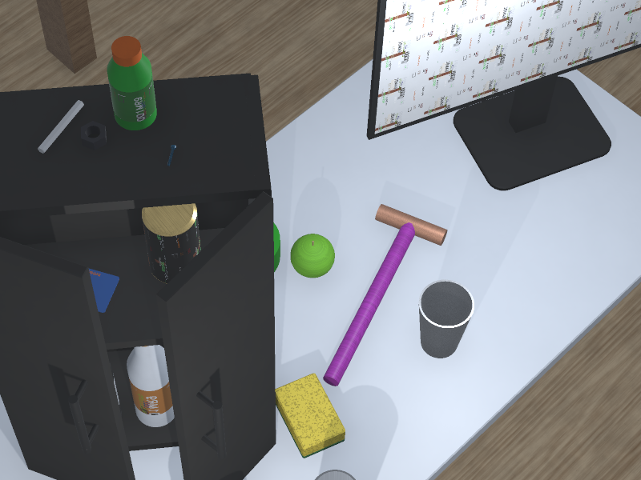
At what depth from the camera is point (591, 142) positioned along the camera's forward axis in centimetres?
233.2

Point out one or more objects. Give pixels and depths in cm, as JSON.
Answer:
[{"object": "bottle", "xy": [151, 386], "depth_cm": 193.2}, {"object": "hammer", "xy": [380, 282], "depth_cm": 216.5}]

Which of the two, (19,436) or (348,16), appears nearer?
(19,436)

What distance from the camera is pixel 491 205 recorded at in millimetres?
2274

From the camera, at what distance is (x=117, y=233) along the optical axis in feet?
6.036

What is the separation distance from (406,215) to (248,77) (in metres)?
0.680

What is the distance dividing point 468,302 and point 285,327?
27.9cm

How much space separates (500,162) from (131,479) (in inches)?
31.45

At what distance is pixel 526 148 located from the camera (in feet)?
7.618

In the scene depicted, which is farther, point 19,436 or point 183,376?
point 19,436

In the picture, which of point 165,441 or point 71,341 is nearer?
point 71,341

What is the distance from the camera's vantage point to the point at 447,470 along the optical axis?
9.915 ft

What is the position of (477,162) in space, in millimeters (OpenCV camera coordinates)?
(251, -123, 2307)

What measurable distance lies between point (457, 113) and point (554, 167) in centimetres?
18.3

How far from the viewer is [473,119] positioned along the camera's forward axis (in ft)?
7.711

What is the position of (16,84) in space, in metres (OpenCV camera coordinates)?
(-0.743, -0.381, 3.537)

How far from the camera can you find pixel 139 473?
6.633 feet

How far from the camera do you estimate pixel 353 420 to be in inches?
81.57
